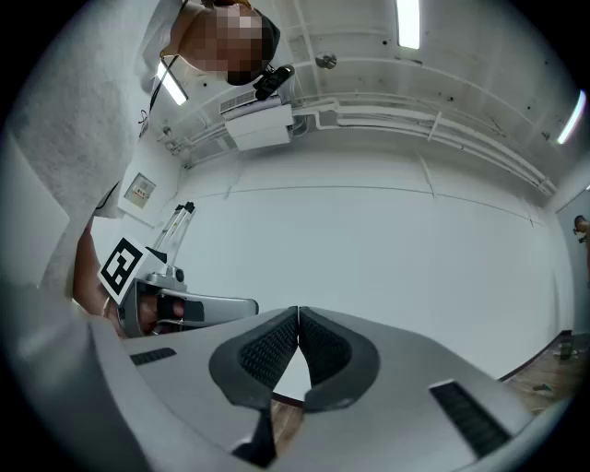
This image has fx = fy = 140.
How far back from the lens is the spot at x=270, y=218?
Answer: The depth of the spot at x=270, y=218 is 136.8 centimeters.
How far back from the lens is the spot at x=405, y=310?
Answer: The depth of the spot at x=405, y=310 is 76.2 centimeters.
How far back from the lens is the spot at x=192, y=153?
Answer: The depth of the spot at x=192, y=153 is 218.3 centimeters.
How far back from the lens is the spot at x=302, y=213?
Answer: The depth of the spot at x=302, y=213 is 129.4 centimeters.
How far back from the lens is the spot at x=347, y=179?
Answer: The depth of the spot at x=347, y=179 is 132.4 centimeters.
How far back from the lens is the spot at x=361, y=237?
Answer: The depth of the spot at x=361, y=237 is 105.8 centimeters.
